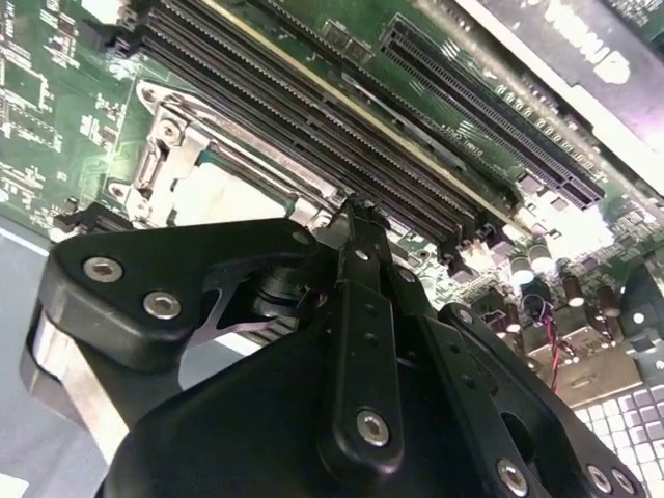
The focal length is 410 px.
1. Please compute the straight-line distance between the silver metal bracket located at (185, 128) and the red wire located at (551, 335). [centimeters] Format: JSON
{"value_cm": 16.3}
